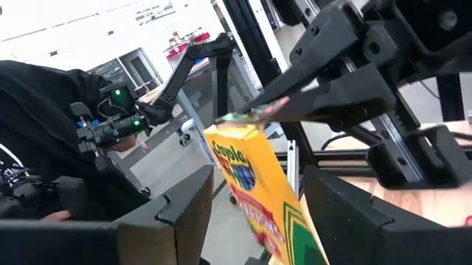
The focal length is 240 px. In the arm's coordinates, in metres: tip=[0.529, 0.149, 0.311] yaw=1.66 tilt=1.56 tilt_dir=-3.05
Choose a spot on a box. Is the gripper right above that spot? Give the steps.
Box: pixel (254, 177)
Going straight down, the gripper lands at: (259, 174)
Offset right in the picture ≈ -0.003 m
Offset up in the picture ≈ 0.000 m
Picture right, in the arm's axes = (cos(yaw), sin(yaw)) = (cos(1.66), sin(1.66)) = (-0.089, 0.996)
Picture up, in the arm's axes = (-sin(yaw), cos(yaw)) = (-0.996, -0.089)
Move = offset right × picture right + offset up × picture up = -0.003 × (-0.089, 0.996) + 0.000 × (-0.996, -0.089) = (0.000, -0.003) m
New position = tip + move = (0.529, 0.149) + (0.000, -0.003) = (0.529, 0.146) m
Distance to move = √(0.000² + (-0.003)²) = 0.003 m
Lined up (within 0.02 m)? 0.003 < 0.02, so yes
